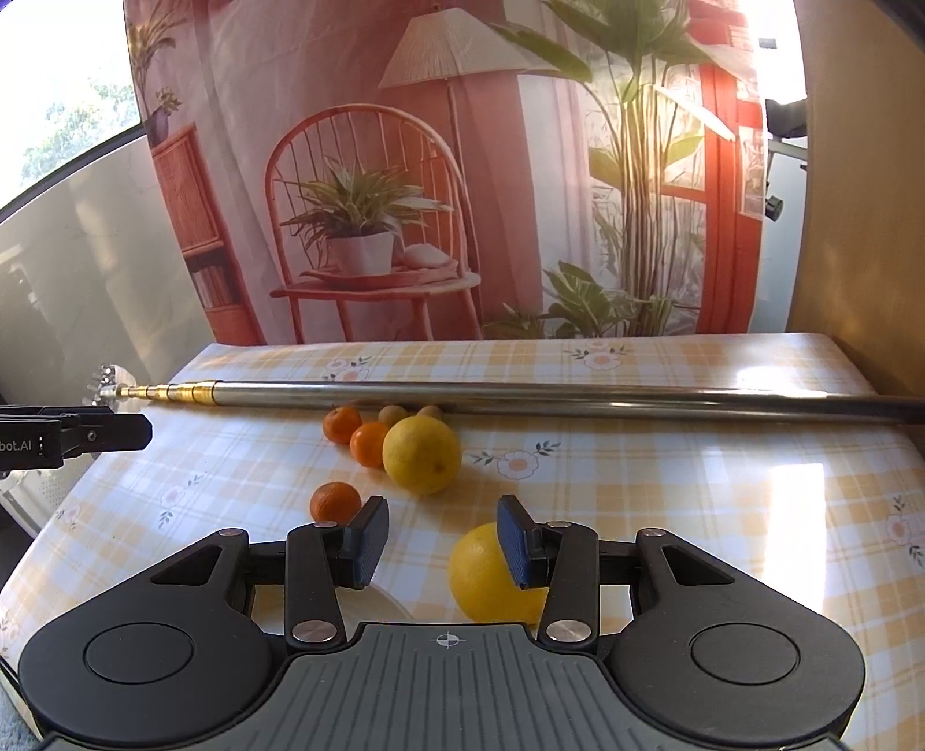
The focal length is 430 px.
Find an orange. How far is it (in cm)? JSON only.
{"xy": [367, 439], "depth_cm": 32.7}
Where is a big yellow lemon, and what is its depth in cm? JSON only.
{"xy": [422, 454], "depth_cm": 28.2}
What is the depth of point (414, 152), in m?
0.62
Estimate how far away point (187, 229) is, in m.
0.82
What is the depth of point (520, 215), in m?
0.65
